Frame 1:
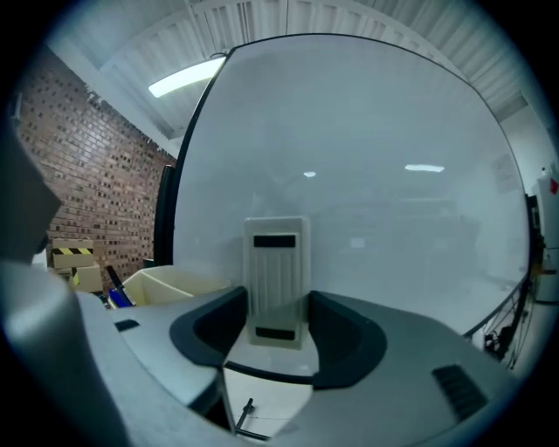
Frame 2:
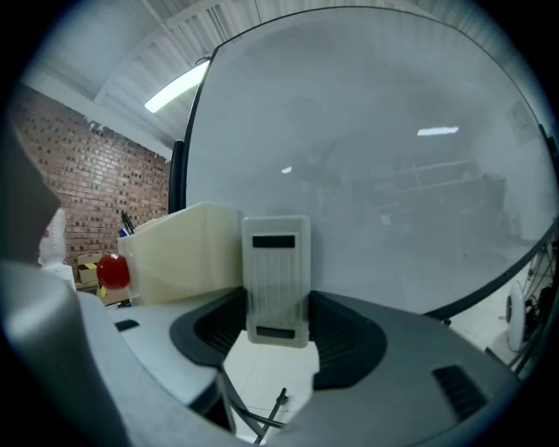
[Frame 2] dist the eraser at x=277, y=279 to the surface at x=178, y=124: 2879 mm
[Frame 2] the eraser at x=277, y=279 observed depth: 86 mm
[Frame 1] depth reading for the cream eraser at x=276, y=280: 89 mm
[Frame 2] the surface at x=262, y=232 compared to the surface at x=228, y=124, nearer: the surface at x=262, y=232
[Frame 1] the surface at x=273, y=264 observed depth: 91 mm
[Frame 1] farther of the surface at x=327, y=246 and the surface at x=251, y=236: the surface at x=327, y=246
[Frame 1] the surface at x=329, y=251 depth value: 120 mm
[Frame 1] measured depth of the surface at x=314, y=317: 78 mm
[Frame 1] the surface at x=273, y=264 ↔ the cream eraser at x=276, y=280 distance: 12 mm
